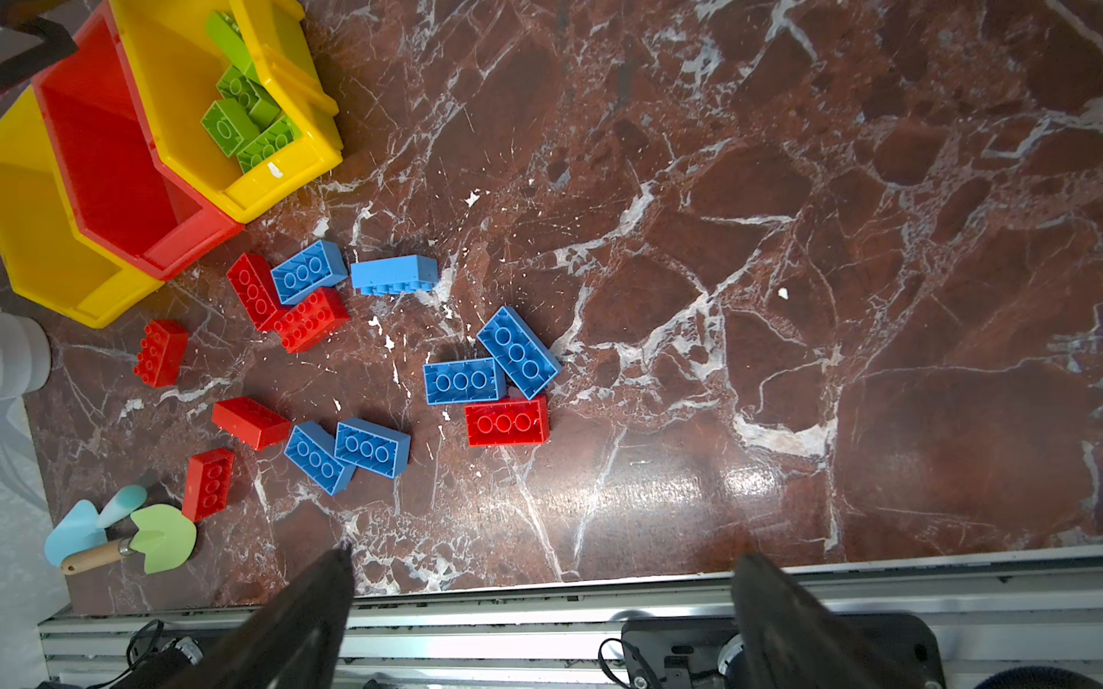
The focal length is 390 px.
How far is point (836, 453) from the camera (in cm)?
26.1
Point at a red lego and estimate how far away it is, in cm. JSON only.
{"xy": [243, 417], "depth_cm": 37.5}
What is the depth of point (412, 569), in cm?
36.5
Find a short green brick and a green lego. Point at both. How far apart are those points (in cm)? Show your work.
Short green brick: pixel (239, 89), depth ~ 34.9 cm
Green lego: pixel (227, 123), depth ~ 33.6 cm
Difference across the image ~ 3.5 cm
Depth difference = 34.9 - 33.6 = 1.3 cm
Straight-line distance = sqrt(difference across the image**2 + depth difference**2) = sqrt(3.5**2 + 1.3**2) = 3.7 cm
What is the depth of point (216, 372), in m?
0.422
